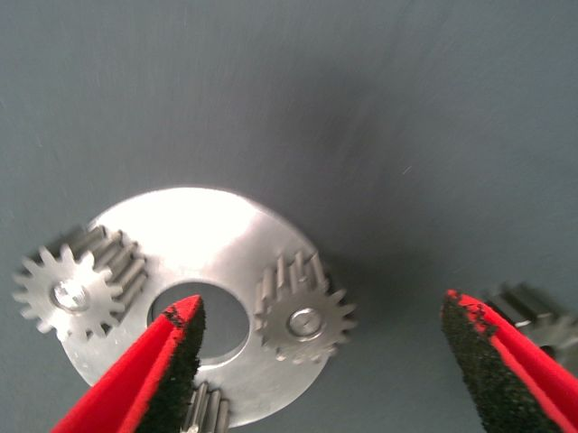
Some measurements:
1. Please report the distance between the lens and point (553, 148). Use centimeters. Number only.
16.7
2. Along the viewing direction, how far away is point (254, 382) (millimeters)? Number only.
186
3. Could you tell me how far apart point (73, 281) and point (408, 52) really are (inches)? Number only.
6.6
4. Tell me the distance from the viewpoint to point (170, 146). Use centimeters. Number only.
15.3
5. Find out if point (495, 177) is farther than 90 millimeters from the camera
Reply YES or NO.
YES
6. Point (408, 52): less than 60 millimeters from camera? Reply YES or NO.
NO
